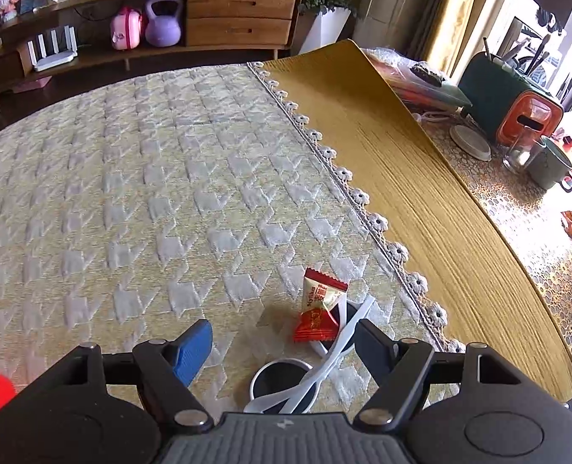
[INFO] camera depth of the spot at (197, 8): 44in.
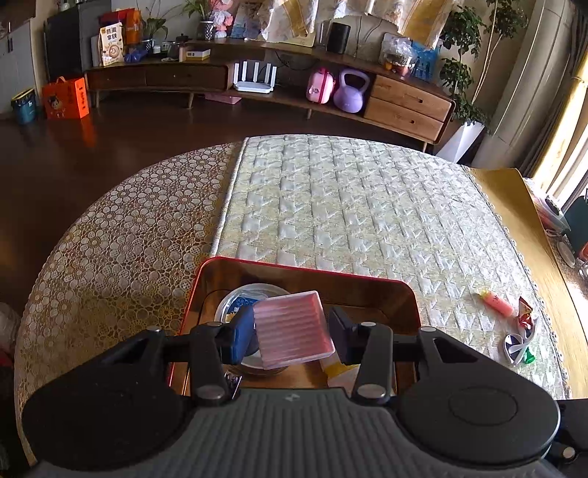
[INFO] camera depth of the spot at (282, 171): 16in.
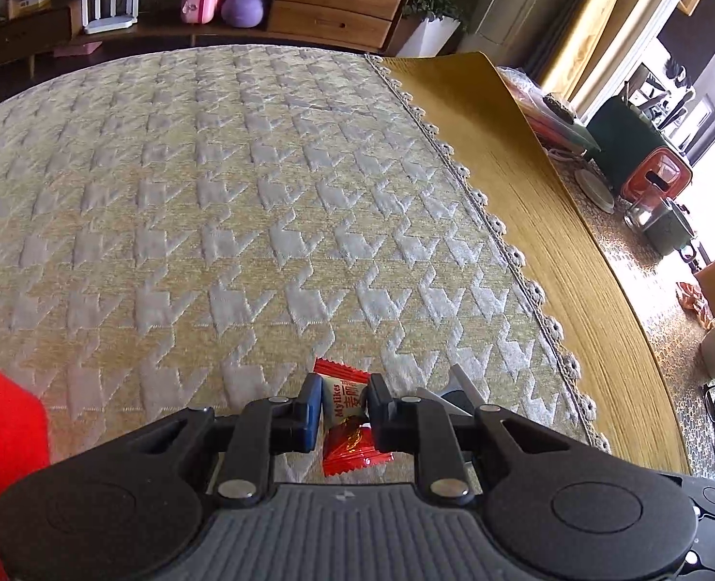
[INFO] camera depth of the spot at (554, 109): 18in.
